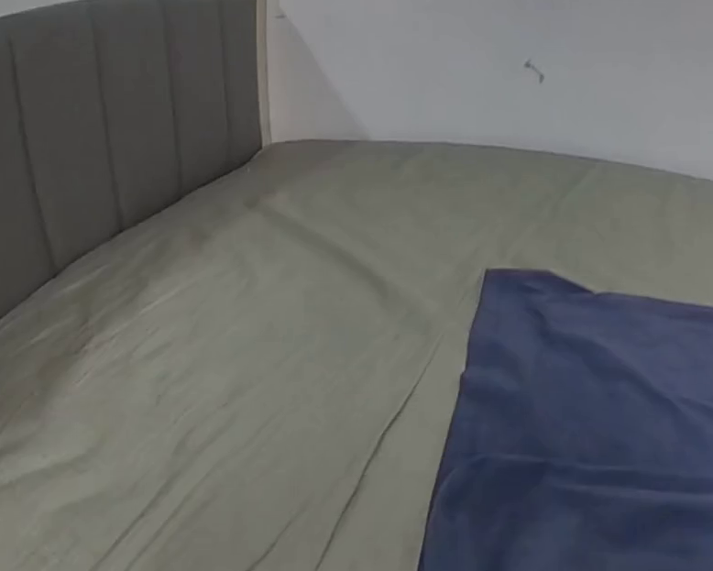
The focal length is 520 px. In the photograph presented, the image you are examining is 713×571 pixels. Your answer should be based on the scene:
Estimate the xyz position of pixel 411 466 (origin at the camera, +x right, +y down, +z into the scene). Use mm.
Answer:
(30, 109, 302)

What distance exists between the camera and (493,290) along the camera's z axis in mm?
472

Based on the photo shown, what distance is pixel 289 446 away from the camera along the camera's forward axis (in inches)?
13.03

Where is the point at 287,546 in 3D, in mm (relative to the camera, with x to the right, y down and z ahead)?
(-45, 136, 262)

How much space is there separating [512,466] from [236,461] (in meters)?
0.177

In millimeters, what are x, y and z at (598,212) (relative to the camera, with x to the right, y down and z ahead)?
(333, -115, 683)

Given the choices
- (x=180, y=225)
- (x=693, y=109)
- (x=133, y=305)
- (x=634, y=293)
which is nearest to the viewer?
(x=634, y=293)

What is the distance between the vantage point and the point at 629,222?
2.119 ft

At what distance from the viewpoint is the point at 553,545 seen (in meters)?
0.232

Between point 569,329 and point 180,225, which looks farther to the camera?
point 180,225

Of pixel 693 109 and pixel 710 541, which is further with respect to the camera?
pixel 693 109

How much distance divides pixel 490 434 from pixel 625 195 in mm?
612

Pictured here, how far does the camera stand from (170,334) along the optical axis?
478 mm

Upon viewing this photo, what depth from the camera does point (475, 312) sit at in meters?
0.452

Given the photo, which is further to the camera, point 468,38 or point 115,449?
point 468,38

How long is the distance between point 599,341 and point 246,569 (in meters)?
0.315

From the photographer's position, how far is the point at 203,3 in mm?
887

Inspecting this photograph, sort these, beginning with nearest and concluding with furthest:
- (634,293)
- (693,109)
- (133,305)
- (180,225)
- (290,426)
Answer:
(290,426) < (634,293) < (133,305) < (180,225) < (693,109)

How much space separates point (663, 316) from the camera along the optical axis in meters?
0.422

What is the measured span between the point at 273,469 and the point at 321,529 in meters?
0.058

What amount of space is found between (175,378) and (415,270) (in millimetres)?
255

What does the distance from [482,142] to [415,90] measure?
0.182 metres

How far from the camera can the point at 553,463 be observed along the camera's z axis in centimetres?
28.4
